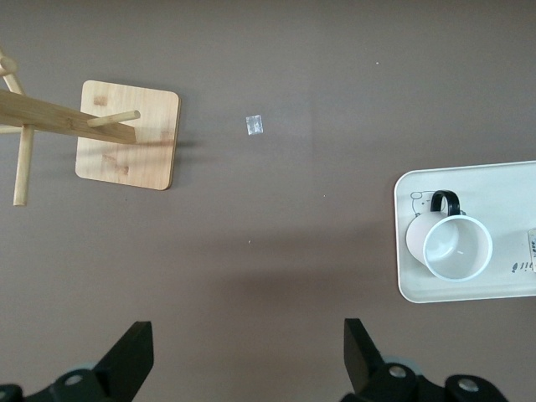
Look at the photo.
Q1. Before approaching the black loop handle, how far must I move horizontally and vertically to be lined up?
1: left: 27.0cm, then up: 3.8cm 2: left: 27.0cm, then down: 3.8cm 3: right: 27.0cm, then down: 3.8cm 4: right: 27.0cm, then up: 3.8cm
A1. 4

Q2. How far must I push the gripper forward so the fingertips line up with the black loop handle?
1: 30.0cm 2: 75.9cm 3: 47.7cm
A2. 1

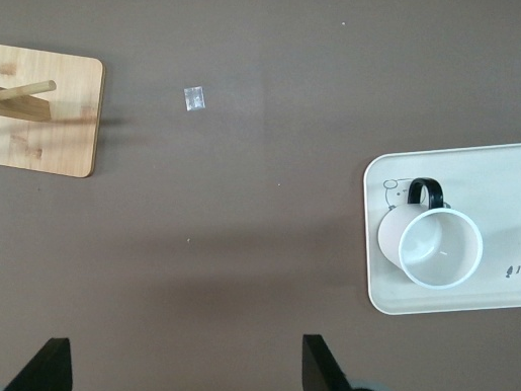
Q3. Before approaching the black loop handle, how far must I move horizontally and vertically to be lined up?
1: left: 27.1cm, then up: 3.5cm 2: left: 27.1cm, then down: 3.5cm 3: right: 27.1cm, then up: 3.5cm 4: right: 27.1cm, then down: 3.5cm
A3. 3

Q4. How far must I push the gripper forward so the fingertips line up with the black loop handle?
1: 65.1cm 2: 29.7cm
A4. 2

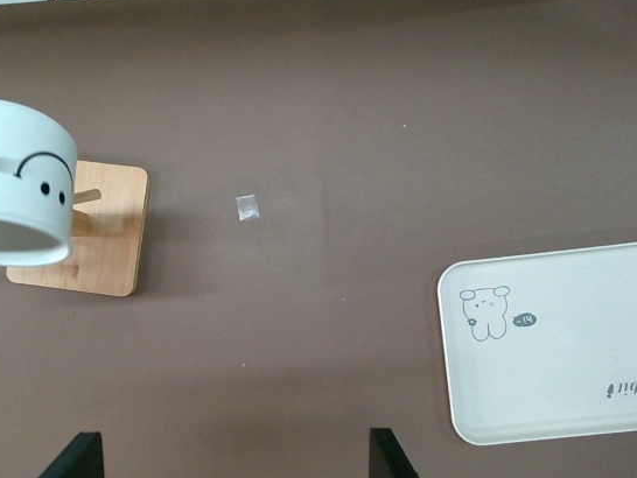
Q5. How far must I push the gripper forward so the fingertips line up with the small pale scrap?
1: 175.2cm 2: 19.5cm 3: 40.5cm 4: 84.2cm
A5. 3

